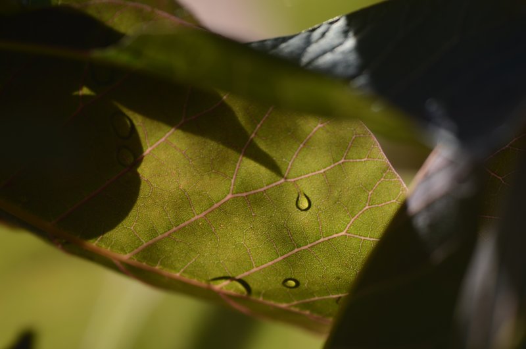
Question: Camera-wise, the small water bead at (233, 284) or the green leaf at (417, 263), which is closer? Reply in plain English.
Answer: When the small water bead at (233, 284) and the green leaf at (417, 263) are compared by distance to the camera, the closer is the green leaf.

